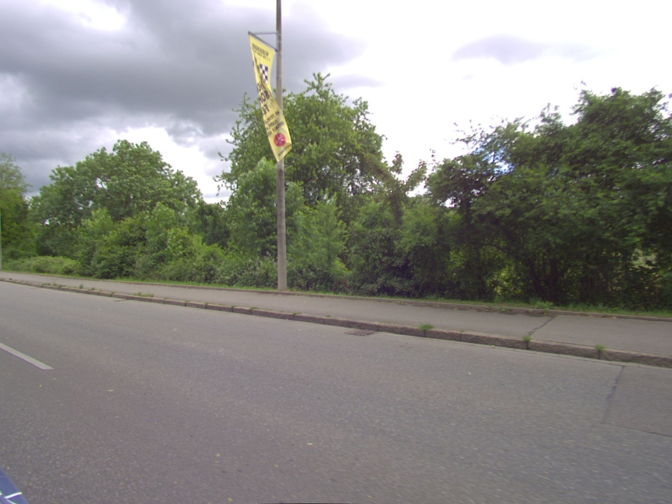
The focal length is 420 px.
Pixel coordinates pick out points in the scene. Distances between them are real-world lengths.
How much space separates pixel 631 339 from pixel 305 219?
11.3m

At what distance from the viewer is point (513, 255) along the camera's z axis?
992 centimetres

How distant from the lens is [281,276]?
13.4m

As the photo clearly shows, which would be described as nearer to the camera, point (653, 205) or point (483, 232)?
point (653, 205)

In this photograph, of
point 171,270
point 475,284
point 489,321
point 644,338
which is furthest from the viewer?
point 171,270

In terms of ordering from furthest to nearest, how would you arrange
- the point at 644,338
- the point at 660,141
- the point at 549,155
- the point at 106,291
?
the point at 106,291
the point at 549,155
the point at 660,141
the point at 644,338

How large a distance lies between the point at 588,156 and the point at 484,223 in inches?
101

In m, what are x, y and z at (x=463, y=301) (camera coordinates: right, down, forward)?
(2.99, 1.13, 10.10)

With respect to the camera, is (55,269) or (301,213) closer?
(301,213)

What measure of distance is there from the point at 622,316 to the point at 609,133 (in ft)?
12.2

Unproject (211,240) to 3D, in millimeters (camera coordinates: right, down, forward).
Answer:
(-9409, -835, 31020)

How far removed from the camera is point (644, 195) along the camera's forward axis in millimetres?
8124

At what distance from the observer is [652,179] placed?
771cm

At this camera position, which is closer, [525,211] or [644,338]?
[644,338]

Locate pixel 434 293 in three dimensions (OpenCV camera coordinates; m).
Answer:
(2.69, 1.12, 11.75)

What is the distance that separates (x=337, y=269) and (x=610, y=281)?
7969 millimetres

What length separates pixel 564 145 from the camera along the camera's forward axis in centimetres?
982

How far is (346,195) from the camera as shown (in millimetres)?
27807

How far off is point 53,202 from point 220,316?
149 ft

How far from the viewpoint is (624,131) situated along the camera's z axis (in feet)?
28.9

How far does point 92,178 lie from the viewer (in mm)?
44017

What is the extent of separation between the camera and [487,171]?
965 cm

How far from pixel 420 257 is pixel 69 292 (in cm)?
1580
